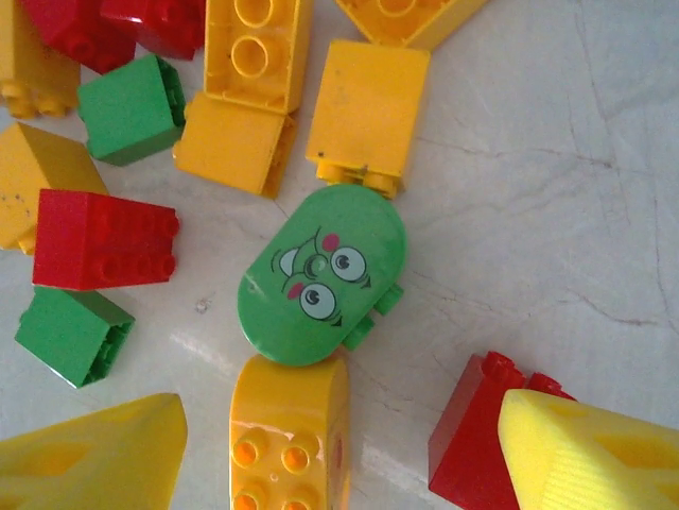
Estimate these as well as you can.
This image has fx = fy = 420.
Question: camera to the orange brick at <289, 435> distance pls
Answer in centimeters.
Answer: 12.5 centimeters

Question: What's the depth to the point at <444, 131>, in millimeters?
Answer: 153 millimeters

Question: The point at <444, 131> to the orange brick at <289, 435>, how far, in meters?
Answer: 0.117 meters

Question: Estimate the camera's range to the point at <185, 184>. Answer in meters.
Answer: 0.175 meters

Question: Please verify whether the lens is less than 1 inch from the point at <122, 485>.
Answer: no

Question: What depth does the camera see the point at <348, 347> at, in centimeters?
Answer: 13.4 centimeters

